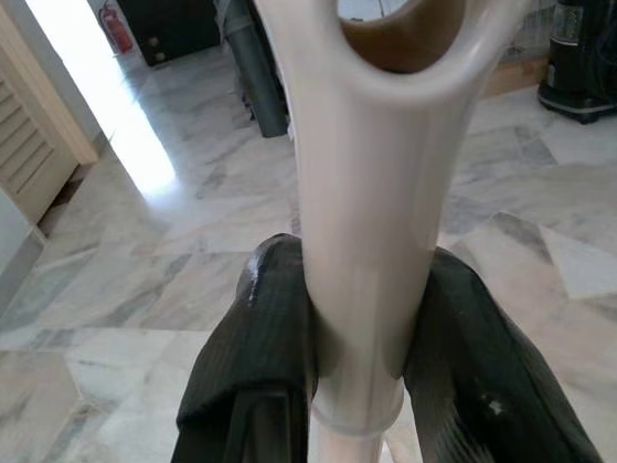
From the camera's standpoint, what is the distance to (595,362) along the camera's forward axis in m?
0.815

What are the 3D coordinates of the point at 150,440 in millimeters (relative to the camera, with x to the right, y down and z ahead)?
(-318, 420, 912)

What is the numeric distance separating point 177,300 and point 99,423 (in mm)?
353

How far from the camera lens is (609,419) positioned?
0.761 metres

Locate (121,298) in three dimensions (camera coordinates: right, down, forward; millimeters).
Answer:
(-534, 193, 1300)

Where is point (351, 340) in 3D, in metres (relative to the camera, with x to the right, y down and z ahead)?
(0.007, 0.019, 0.078)

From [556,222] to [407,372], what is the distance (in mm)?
1156

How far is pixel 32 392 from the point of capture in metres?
1.103

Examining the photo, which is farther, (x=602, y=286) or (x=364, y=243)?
(x=602, y=286)

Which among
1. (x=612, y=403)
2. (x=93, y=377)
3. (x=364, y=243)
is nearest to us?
(x=364, y=243)

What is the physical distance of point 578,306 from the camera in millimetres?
892

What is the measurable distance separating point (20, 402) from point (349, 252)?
1.297 meters

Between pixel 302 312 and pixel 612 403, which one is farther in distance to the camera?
pixel 612 403

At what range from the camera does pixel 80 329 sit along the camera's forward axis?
1.239m

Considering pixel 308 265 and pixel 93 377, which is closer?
pixel 308 265

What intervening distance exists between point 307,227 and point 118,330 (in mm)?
1258

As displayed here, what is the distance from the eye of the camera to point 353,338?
0.255ft

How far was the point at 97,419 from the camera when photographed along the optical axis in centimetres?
98.8

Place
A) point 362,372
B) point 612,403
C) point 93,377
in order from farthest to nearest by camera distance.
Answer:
point 93,377, point 612,403, point 362,372

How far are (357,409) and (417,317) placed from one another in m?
0.030

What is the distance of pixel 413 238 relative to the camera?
65mm

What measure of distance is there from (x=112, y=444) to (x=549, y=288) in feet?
3.175

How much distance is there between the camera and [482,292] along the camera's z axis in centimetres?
7.6
